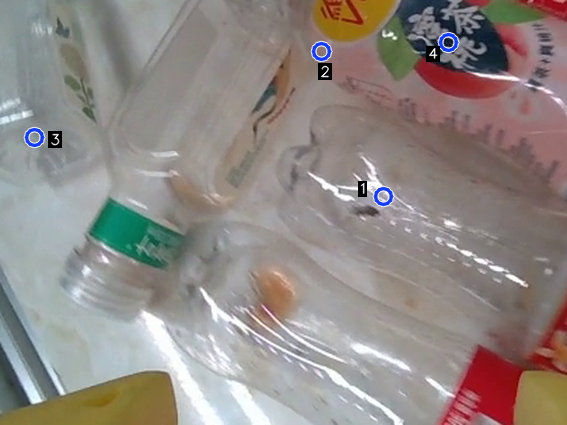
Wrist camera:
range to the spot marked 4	8.0 inches.
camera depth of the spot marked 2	9.4 inches.
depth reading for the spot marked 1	9.2 inches.
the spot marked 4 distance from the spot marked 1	2.7 inches.
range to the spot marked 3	11.2 inches.
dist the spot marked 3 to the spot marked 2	5.9 inches.
